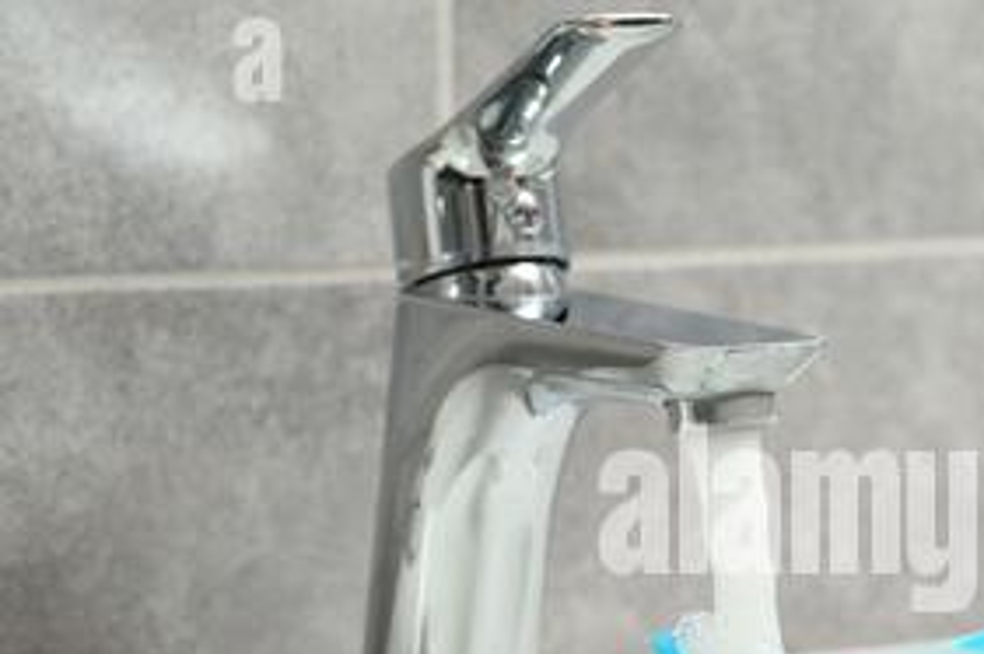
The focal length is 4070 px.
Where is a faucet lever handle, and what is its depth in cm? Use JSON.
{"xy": [509, 155], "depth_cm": 87.7}
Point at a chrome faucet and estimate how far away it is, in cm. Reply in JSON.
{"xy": [509, 407], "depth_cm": 89.4}
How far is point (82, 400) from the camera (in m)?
0.922
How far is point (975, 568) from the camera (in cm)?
105.6
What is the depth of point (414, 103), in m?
0.949
